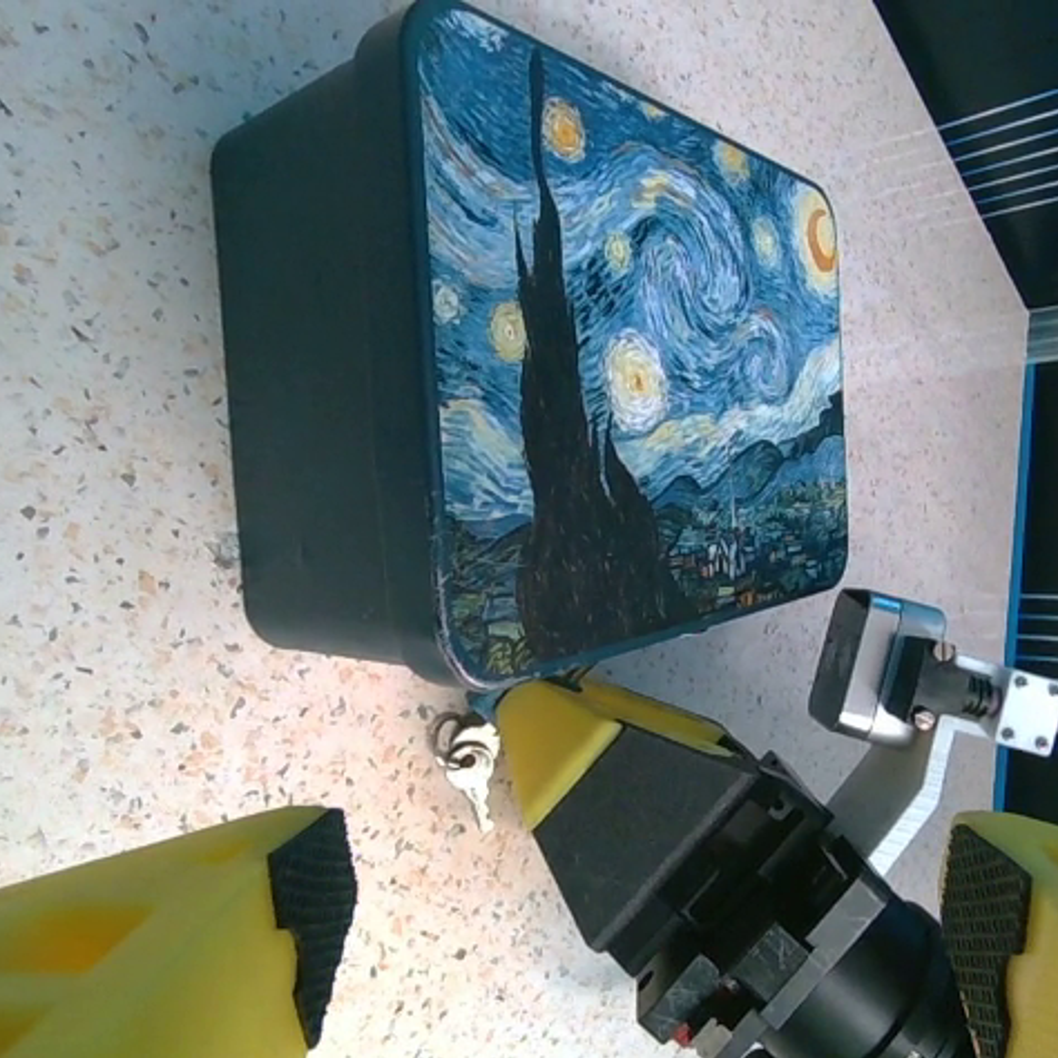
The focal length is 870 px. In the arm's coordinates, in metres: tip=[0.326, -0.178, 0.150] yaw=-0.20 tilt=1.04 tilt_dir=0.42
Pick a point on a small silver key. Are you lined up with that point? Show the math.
Small silver key: pixel (474, 782)
Going straight down, the gripper lands at: (88, 721)
Gap right in the image: about 0.103 m
Gap up in the image: about -0.029 m
Image right, in the arm's axes = (cos(yaw), sin(yaw)) = (cos(-0.20), sin(-0.20)) = (0.980, -0.199)
Image up, in the arm's axes = (-sin(yaw), cos(yaw)) = (0.199, 0.980)
Move = gap right * image right + gap up * image up = 0.103 * (0.980, -0.199) + (-0.029) * (0.199, 0.980) = (0.095, -0.049) m
Goal = tip + move = (0.326, -0.178) + (0.095, -0.049) = (0.421, -0.227) m
Length of the move = sqrt(0.095^2 + (-0.049)^2) = 0.107 m
Lined up (within 0.02 m)? 0.107 >= 0.02, so no
